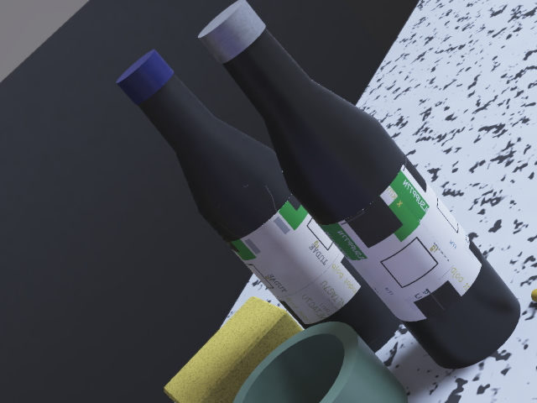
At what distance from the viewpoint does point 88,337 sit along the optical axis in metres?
0.98

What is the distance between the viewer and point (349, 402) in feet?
1.57

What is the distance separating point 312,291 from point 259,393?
0.07 meters

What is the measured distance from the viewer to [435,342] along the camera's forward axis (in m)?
0.50

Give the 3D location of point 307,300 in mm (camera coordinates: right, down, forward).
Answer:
(24, 62, 560)

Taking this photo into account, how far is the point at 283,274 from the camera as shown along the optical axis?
21.77 inches

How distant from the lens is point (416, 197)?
47.0 cm

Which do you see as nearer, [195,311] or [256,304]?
[256,304]

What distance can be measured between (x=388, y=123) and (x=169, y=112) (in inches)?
15.12

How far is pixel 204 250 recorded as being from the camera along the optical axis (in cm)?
113.0

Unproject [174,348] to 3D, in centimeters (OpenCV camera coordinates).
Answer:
(-11.0, 17.3, 105.9)

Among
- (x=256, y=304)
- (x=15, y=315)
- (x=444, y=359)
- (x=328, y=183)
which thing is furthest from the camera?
(x=15, y=315)

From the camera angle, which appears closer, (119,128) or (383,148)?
(383,148)

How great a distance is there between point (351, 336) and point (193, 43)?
777 millimetres

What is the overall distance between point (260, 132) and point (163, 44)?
0.18 meters

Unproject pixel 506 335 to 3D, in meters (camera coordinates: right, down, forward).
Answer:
(0.131, 0.074, 0.496)

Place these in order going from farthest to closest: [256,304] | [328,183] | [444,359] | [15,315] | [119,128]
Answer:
[119,128], [15,315], [256,304], [444,359], [328,183]

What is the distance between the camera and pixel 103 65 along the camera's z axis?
3.615 ft

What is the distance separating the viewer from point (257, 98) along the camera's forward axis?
0.46m

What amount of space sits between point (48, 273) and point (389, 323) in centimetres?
50.7

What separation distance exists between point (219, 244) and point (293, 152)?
2.295 ft

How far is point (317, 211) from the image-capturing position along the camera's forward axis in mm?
471

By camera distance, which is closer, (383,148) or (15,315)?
(383,148)
